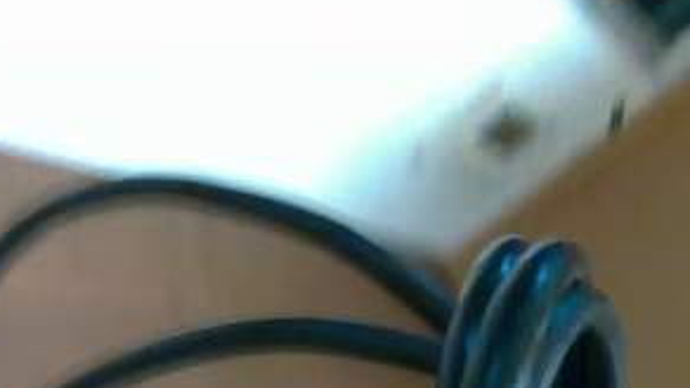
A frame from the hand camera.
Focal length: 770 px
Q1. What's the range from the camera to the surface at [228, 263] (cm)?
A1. 74.5

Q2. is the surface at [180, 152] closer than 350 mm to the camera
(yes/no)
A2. no

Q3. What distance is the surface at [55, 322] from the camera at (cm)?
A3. 57.0

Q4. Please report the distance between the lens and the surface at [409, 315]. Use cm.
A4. 91.8

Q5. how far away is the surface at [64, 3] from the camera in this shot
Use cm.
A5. 57.7

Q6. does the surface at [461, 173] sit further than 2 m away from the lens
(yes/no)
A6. no

